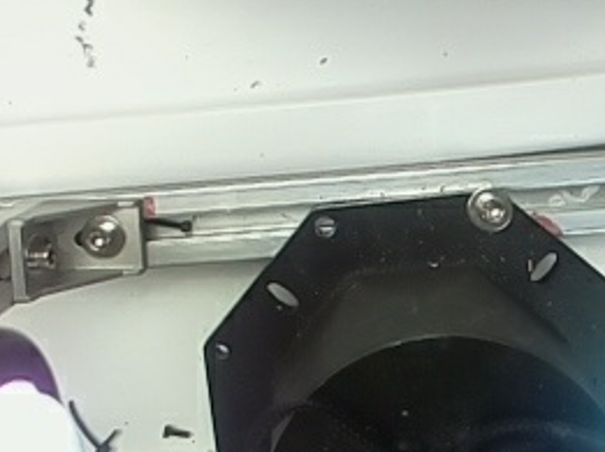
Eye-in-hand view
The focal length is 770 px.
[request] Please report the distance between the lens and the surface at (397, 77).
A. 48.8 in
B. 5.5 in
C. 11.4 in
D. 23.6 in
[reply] C. 11.4 in
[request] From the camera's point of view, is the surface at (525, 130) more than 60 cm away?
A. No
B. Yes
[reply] A. No
